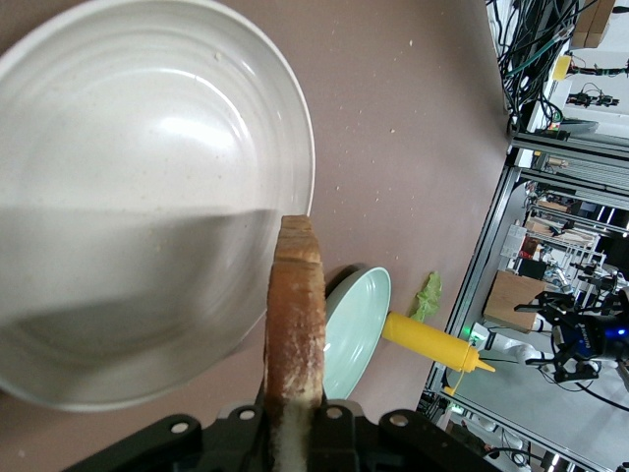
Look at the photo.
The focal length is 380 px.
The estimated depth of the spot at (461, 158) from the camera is 75cm.
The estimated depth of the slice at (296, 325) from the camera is 11cm.
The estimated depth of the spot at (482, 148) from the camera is 89cm.
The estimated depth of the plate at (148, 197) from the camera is 19cm.
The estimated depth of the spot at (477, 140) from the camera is 81cm.
